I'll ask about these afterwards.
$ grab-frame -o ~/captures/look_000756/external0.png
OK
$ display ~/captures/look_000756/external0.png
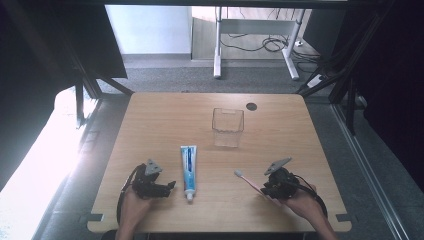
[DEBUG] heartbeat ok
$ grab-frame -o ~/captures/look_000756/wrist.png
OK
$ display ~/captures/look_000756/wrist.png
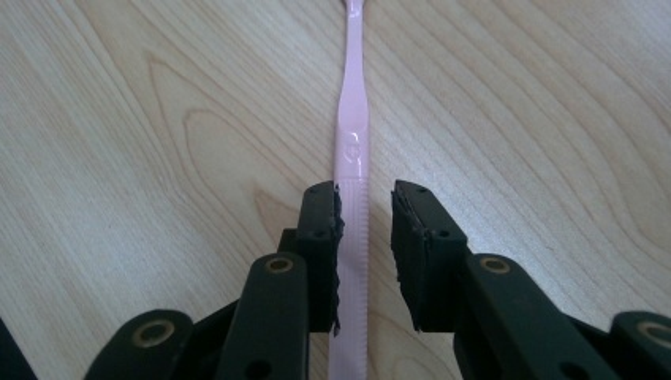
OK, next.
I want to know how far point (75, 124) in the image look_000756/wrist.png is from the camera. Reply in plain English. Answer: Close to 13.6 centimetres.
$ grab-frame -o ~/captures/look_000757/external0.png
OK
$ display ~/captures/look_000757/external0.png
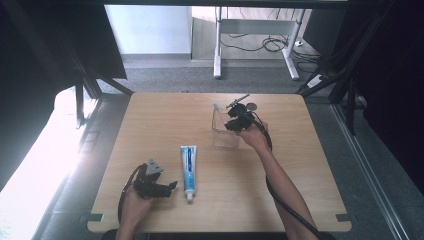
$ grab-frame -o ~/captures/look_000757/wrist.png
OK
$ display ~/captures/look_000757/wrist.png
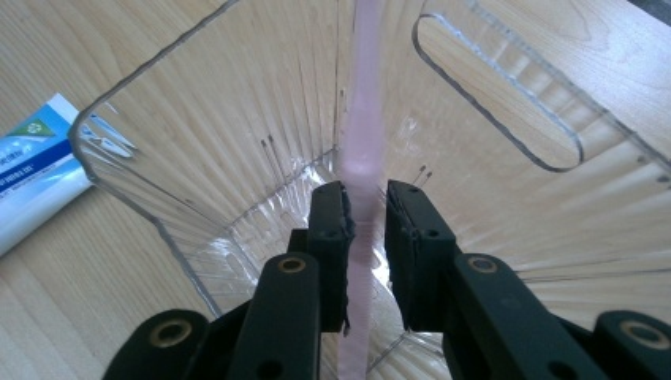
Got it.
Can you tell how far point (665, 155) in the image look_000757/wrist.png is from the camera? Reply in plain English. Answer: 19.4 centimetres from the camera.
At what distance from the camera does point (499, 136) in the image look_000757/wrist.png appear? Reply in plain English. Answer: I'd say 19.6 centimetres.
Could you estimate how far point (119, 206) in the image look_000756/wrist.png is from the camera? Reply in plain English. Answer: It's about 13.0 centimetres away.
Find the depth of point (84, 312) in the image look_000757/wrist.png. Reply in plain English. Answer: Maybe 16.3 centimetres.
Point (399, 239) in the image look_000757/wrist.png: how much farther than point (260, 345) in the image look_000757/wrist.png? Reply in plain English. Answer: By about 3.4 centimetres.
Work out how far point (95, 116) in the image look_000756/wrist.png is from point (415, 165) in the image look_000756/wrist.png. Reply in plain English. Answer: Looks like 12.7 centimetres.
